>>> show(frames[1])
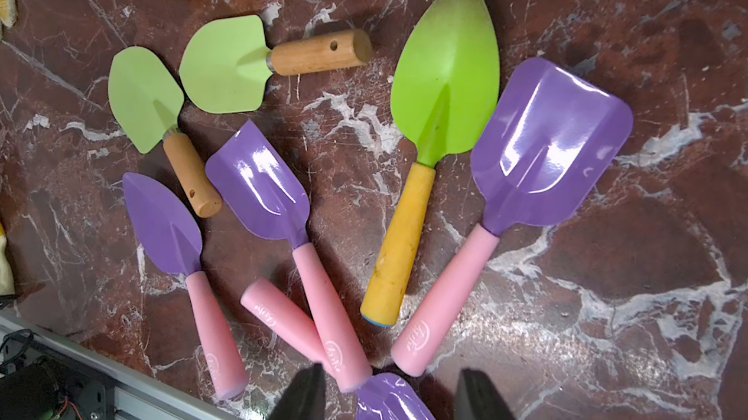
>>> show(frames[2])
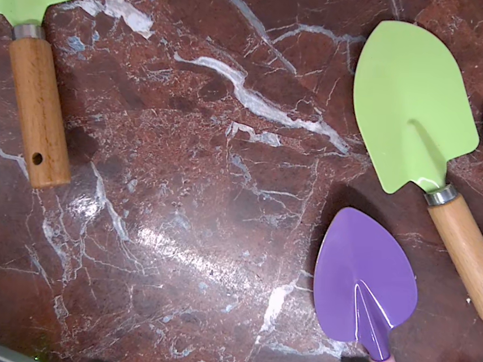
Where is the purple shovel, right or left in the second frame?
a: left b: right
b: right
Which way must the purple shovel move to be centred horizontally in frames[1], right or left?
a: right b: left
a: right
